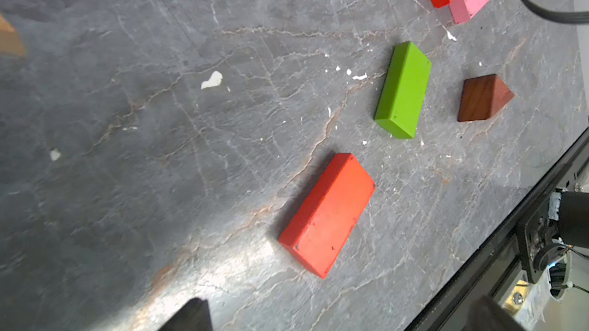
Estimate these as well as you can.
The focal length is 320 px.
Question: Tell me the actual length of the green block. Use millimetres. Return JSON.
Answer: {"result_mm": 64}

